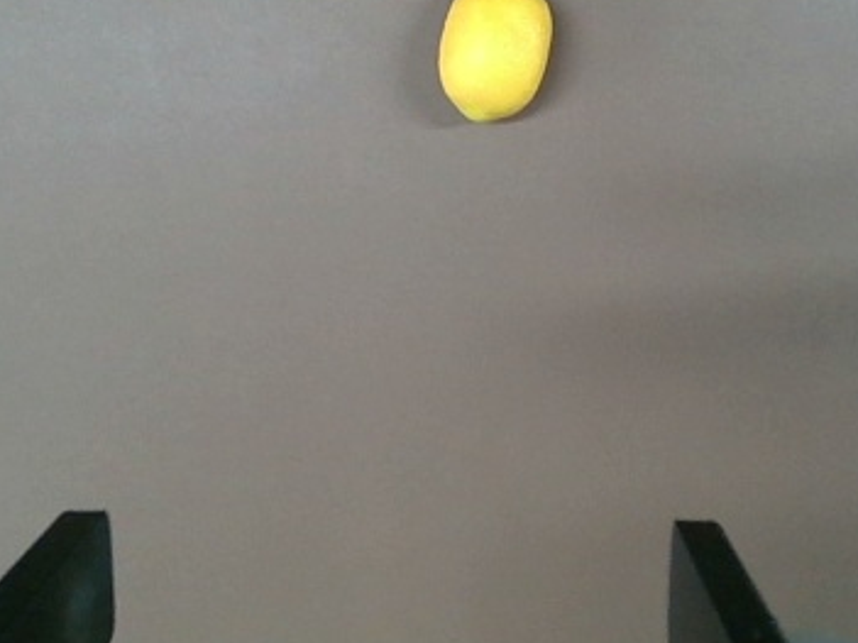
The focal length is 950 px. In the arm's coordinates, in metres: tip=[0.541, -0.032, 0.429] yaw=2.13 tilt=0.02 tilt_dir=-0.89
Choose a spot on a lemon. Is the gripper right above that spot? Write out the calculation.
Lemon: at (497, 37)
Spot straight below the gripper: (451, 245)
Gap right in the image: about 0.030 m
Gap up in the image: about 0.123 m
Image right, in the arm's axes = (cos(yaw), sin(yaw)) = (cos(2.13), sin(2.13)) = (-0.531, 0.848)
Image up, in the arm's axes = (-sin(yaw), cos(yaw)) = (-0.848, -0.531)
Move = gap right * image right + gap up * image up = 0.030 * (-0.531, 0.848) + 0.123 * (-0.848, -0.531) = (-0.120, -0.040) m
New position = tip + move = (0.541, -0.032) + (-0.120, -0.040) = (0.421, -0.072) m
Length of the move = sqrt((-0.120)^2 + (-0.040)^2) = 0.126 m
Lined up (within 0.02 m)? 0.126 >= 0.02, so no
